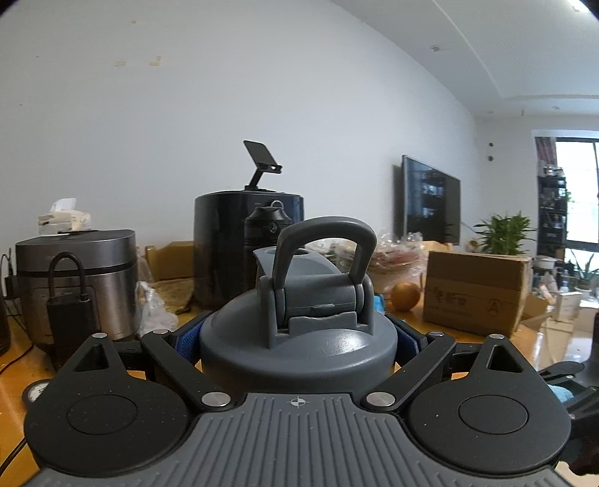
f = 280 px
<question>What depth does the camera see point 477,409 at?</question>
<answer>49 millimeters</answer>
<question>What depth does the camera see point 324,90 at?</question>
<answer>1230 millimeters</answer>
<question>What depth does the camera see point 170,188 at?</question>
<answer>882 millimeters</answer>
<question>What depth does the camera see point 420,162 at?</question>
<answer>1657 millimeters</answer>
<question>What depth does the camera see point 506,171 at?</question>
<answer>2446 millimeters</answer>
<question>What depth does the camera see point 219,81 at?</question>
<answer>927 millimeters</answer>
